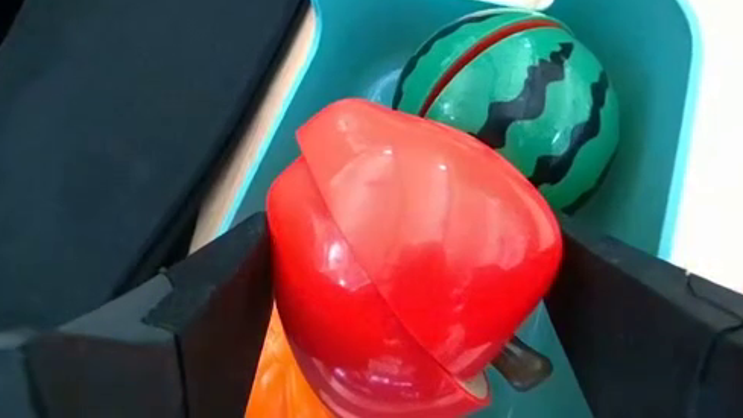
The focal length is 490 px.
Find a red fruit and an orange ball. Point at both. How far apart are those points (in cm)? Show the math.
Red fruit: pixel (411, 250), depth ≈ 7.3 cm
Orange ball: pixel (268, 392), depth ≈ 14.0 cm
Gap in the image plane ≈ 6.5 cm
Depth gap = 14.0 - 7.3 = 6.7 cm
Distance = √(gap in the image plane² + depth gap²) = √(6.5² + 6.7²) = 9.3 cm
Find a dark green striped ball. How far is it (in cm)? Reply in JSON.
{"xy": [523, 84], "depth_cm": 11.7}
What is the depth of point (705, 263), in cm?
14.4
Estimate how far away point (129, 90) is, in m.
0.189
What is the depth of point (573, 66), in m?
0.120
